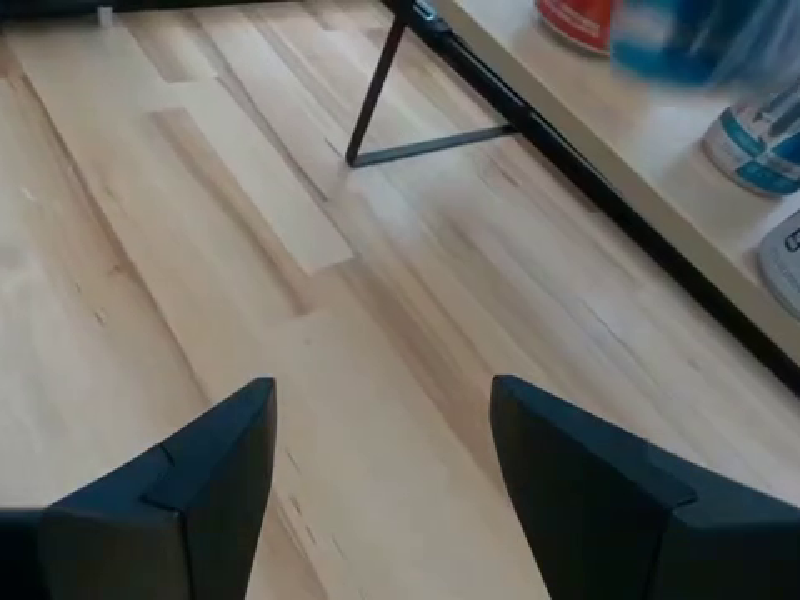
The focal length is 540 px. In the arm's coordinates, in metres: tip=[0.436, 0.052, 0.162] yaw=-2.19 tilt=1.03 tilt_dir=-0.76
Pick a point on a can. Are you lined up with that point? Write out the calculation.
Can: at (779, 139)
Spot straight below the gripper: (272, 573)
Offset right in the picture ≈ 0.198 m
Offset up in the picture ≈ 0.158 m
Picture right, in the arm's axes = (cos(yaw), sin(yaw)) = (cos(-2.19), sin(-2.19)) = (-0.580, -0.814)
Picture up, in the arm's axes = (-sin(yaw), cos(yaw)) = (0.814, -0.580)
Move = offset right × picture right + offset up × picture up = 0.198 × (-0.580, -0.814) + 0.158 × (0.814, -0.580) = (0.014, -0.253) m
Goal = tip + move = (0.436, 0.052) + (0.014, -0.253) = (0.450, -0.201) m
Distance to move = √(0.014² + (-0.253)²) = 0.253 m
Lined up (within 0.02 m)? 0.253 ≥ 0.02, so no
